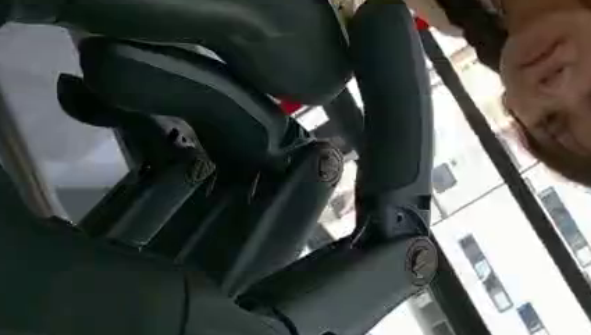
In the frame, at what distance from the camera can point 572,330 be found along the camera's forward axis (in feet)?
9.57

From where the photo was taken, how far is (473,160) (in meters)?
3.23

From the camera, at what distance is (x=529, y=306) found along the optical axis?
9.906 feet

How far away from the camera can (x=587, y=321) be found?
2.90 meters

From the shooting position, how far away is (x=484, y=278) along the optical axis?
10.269 ft

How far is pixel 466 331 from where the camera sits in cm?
302.8
